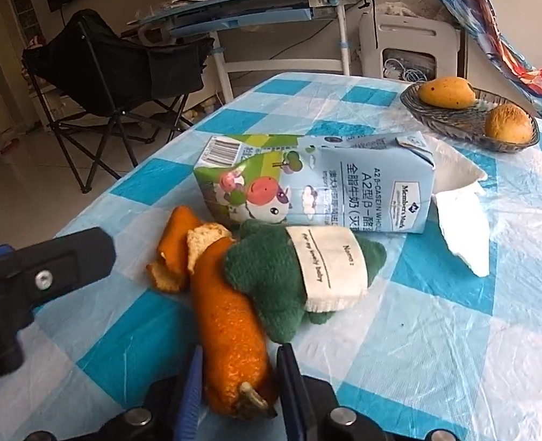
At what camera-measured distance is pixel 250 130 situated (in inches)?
11.75

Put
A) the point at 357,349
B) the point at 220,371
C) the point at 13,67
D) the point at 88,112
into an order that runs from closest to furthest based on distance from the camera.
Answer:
the point at 220,371
the point at 357,349
the point at 88,112
the point at 13,67

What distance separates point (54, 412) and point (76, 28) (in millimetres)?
934

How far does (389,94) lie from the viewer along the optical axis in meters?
0.340

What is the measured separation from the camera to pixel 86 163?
4.631 ft

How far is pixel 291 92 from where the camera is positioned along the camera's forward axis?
371mm

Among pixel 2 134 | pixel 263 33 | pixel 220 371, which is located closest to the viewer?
pixel 220 371

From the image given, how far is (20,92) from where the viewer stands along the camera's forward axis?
2755 millimetres

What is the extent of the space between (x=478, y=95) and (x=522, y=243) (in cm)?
23.6

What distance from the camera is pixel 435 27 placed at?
34.17 inches

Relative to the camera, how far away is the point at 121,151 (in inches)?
55.87

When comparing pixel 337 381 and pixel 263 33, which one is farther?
pixel 263 33

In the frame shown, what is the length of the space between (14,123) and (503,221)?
178.18 inches

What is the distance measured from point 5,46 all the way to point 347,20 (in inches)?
144.25

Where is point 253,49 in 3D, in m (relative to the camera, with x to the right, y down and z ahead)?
(-0.065, -0.825, 1.439)

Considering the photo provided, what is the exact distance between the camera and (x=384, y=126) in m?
0.277

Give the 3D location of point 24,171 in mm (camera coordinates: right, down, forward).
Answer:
(-1670, -415, 1808)

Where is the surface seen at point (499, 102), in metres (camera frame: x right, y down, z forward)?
(0.261, -0.145, 0.294)

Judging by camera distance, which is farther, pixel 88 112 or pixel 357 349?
pixel 88 112

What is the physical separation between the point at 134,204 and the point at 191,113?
1393 mm

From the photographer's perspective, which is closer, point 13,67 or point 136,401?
point 136,401

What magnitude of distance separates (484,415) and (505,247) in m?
0.101

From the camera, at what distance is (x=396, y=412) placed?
0.320ft
